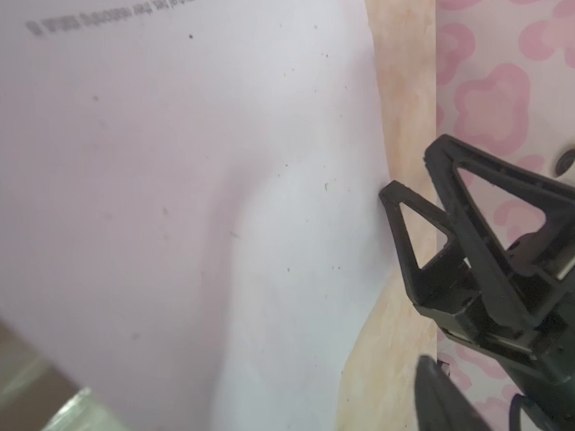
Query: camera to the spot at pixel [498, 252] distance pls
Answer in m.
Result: 0.121 metres
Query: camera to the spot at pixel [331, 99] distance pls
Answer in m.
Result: 0.174 metres
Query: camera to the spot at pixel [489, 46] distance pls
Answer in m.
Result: 0.305 metres
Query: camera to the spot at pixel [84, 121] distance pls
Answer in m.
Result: 0.088 metres
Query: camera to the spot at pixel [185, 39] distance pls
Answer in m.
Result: 0.106 metres
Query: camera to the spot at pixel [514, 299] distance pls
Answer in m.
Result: 0.116 metres
